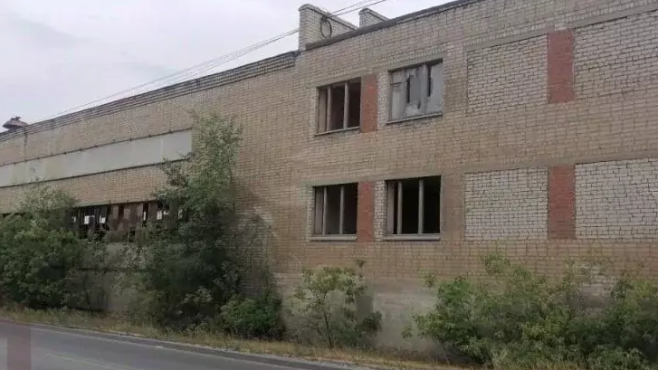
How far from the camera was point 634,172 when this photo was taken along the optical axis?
13.7 m

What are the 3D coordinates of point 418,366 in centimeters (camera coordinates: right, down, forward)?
(184, 375, 1391)

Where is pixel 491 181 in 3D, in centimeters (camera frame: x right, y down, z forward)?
(368, -8, 1567)

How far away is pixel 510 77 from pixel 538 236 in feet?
12.2

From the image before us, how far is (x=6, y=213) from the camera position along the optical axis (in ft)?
105

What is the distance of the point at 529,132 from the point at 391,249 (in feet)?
14.6

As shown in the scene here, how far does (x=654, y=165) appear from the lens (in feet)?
44.3

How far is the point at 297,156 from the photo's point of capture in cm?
1995

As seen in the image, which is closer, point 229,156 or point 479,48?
point 479,48

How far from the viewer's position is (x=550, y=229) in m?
14.6

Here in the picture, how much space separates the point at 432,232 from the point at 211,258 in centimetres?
724

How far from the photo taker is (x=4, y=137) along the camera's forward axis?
112 feet

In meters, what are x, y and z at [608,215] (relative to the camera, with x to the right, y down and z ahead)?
(5.58, 0.62, 13.84)

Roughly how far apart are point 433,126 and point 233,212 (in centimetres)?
737

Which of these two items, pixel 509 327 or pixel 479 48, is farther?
pixel 479 48

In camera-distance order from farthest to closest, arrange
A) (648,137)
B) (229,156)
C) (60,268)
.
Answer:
(60,268), (229,156), (648,137)

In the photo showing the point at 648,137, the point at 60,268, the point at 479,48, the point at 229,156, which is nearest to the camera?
the point at 648,137

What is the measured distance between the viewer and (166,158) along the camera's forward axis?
74.4ft

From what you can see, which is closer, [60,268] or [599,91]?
[599,91]

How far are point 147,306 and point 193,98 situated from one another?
751 cm

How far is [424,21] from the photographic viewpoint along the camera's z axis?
17.6m

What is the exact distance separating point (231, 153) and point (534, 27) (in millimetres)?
9637

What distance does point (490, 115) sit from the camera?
15.9 metres
